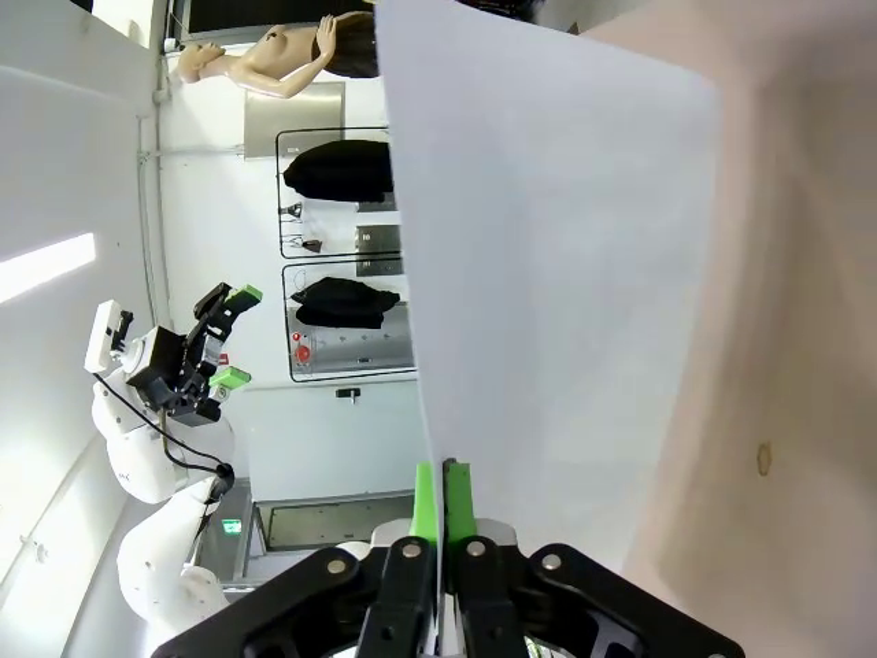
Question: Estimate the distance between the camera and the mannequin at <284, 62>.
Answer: By my estimate, the mannequin at <284, 62> is 160.1 cm from the camera.

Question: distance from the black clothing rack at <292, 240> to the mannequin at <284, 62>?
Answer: From the black clothing rack at <292, 240> to the mannequin at <284, 62> it is 231.4 cm.

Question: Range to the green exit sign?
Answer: The z-distance from the camera to the green exit sign is 429.9 cm.

